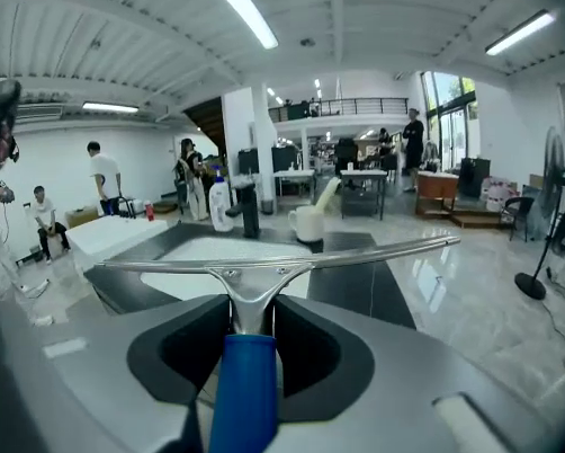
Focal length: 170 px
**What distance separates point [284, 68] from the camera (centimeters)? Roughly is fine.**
Roughly 244 cm.

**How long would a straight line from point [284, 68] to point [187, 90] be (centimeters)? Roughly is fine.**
Best guess: 223 cm.

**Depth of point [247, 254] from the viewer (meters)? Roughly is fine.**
Looks like 0.50 m.

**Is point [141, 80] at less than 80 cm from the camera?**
no

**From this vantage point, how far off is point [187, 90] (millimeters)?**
It's about 2768 mm away.

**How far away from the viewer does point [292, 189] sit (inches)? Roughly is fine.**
It's roughly 136 in from the lens.

